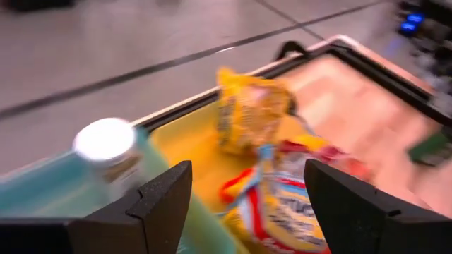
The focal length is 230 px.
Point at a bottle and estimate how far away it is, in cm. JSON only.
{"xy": [104, 144], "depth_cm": 19.4}
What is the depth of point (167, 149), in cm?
31.4
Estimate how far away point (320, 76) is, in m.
0.560
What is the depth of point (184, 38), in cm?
214.8
